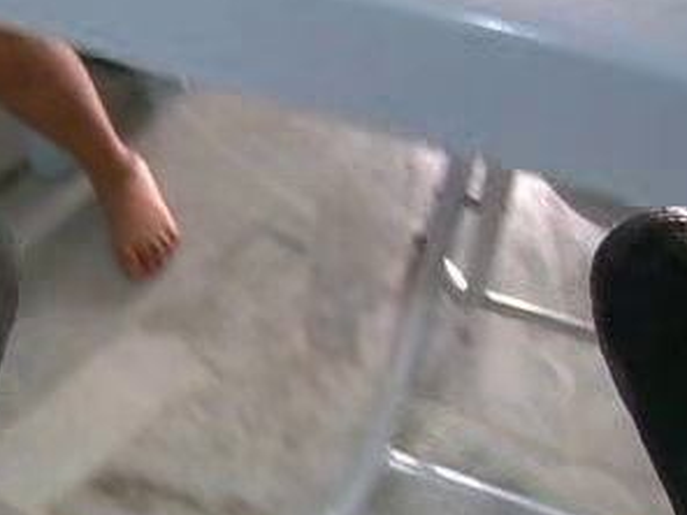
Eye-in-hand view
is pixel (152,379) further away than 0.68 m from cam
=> Yes.
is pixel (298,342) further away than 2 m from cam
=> No.
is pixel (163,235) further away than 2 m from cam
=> No.
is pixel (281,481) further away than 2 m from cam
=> No.
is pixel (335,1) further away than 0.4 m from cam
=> No.
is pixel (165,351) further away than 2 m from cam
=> No.
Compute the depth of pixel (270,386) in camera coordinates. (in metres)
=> 1.001 m or so.
